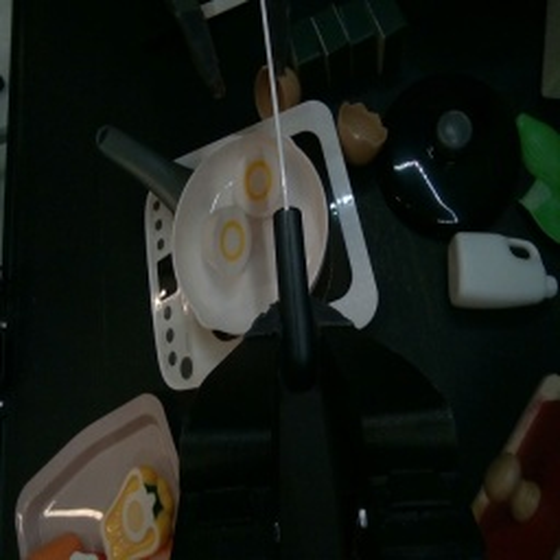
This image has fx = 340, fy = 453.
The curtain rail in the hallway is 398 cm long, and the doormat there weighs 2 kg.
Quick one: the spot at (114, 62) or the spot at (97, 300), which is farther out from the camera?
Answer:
The spot at (114, 62).
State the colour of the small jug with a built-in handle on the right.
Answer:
The small jug is white.
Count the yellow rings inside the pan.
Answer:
Two yellow rings.
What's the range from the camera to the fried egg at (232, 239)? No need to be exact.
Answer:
0.26 m.
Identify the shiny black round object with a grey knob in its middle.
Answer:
It looks like a lid for a pot or pan.
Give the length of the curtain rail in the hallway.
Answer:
The curtain rail in the hallway is 398 cm long.
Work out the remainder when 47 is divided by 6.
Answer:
The remainder is 5.
